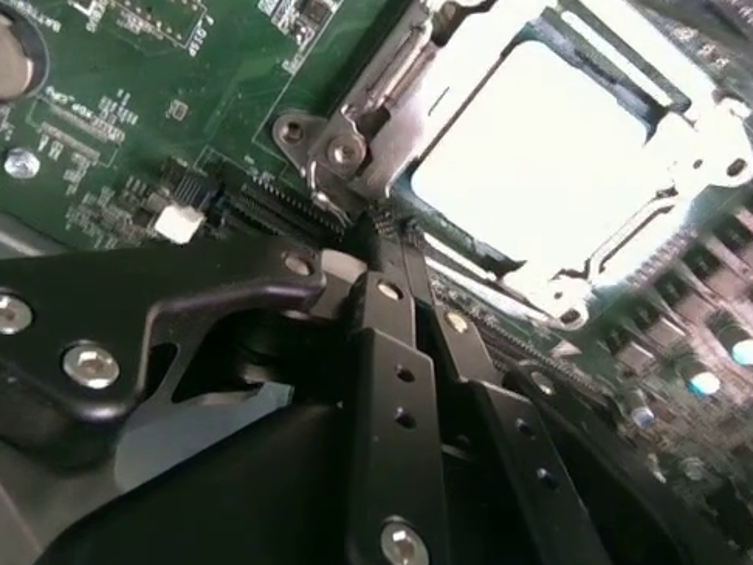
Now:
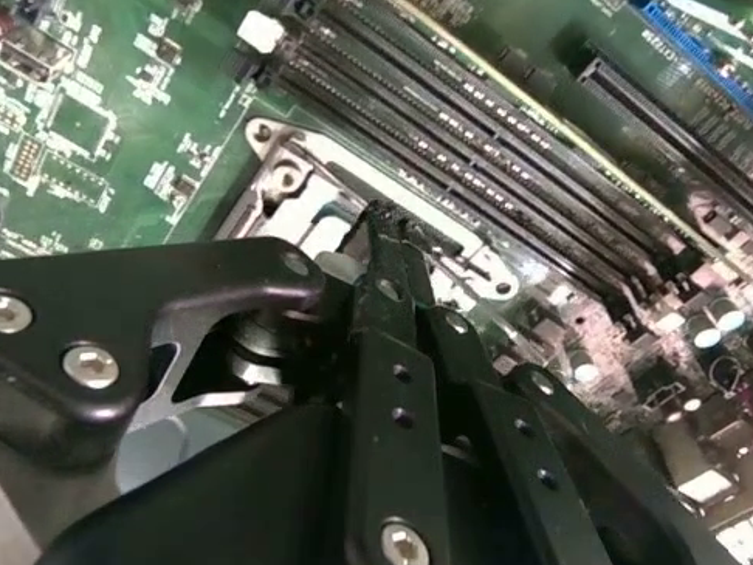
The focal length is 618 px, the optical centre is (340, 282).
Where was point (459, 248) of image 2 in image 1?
[685, 104]
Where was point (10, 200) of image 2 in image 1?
[61, 39]
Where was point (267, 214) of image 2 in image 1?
[437, 43]
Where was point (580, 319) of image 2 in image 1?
out of view
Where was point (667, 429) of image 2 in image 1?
out of view
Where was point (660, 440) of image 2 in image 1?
out of view
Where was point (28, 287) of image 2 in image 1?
on the gripper
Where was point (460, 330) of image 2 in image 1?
on the gripper
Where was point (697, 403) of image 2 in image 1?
out of view
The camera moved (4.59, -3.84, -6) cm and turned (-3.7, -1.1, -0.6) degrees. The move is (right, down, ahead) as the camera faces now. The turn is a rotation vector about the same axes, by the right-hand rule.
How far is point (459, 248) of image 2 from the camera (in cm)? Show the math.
Match in image 1: (685, 104)
Lens distortion: small
With the camera's turn undone = (685, 104) rotated by (3.7, 1.1, 0.6) degrees = (710, 61)
Shift in x = 710 - 459 = 251 px
Pixels from centre = 710 - 340 = 370 px
Depth = (focal length * move right - pixels from centre * move ahead) / shift = (618 * 4.59 - 370 * (-6)) / 251 = (2836.62 - (-2220)) / 251 = 5056.62 / 251 = 20.1 cm
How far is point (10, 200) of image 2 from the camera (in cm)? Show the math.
Match in image 1: (61, 39)
Lens distortion: small
With the camera's turn undone = (61, 39) rotated by (3.7, 1.1, 0.6) degrees = (70, -9)
Shift in y = -9 - 200 = -209 px
Pixels from centre = -9 - 282 = -291 px
Depth = (focal length * move down - pixels from centre * move ahead) / shift = (618 * (-3.84) - (-291) * (-6)) / (-209) = (-2373.12 - 1746) / (-209) = -4119.12 / (-209) = 19.7 cm
